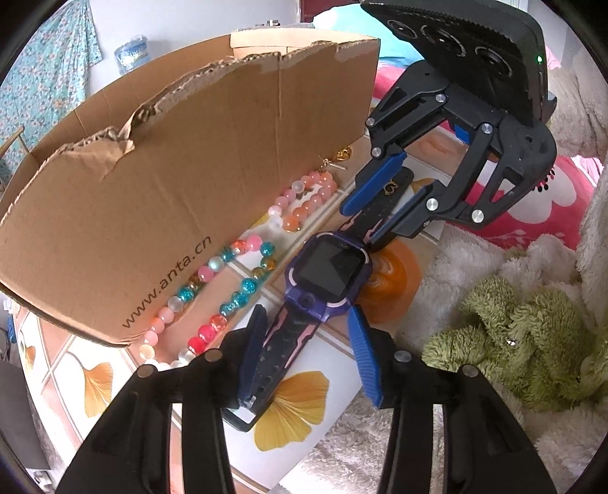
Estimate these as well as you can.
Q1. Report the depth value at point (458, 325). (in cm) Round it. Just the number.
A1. 14

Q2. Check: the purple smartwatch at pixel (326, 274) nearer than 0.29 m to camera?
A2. yes

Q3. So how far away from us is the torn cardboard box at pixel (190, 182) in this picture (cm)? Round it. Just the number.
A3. 11

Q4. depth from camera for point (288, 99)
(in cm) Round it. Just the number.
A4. 12

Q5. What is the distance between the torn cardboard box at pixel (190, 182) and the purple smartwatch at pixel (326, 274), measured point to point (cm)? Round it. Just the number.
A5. 9

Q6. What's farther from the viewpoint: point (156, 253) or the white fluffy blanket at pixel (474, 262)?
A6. white fluffy blanket at pixel (474, 262)

